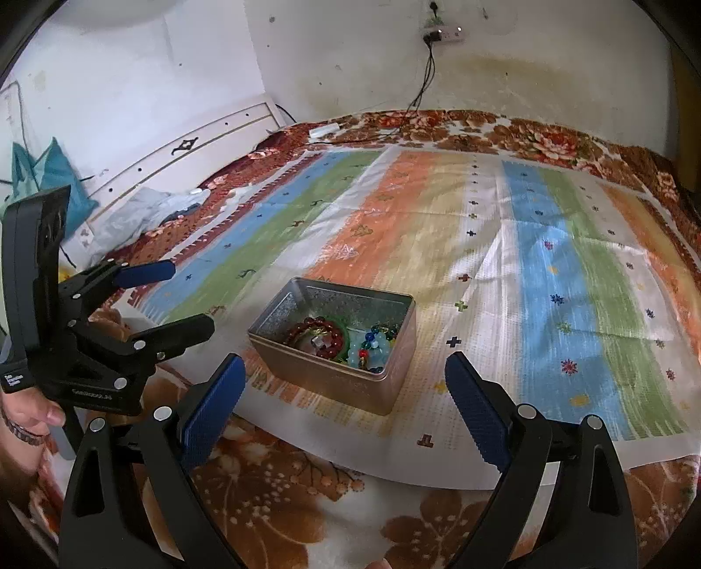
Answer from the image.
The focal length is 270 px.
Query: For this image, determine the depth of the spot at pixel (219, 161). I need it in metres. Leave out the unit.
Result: 1.022
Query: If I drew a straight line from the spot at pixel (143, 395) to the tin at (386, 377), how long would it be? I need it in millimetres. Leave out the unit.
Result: 227
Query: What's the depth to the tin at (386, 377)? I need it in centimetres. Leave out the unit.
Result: 19.0
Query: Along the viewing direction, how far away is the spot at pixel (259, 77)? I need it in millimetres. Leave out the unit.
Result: 1117
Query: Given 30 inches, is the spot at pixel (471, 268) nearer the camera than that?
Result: Yes.
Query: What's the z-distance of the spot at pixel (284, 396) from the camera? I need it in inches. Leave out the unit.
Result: 10.2
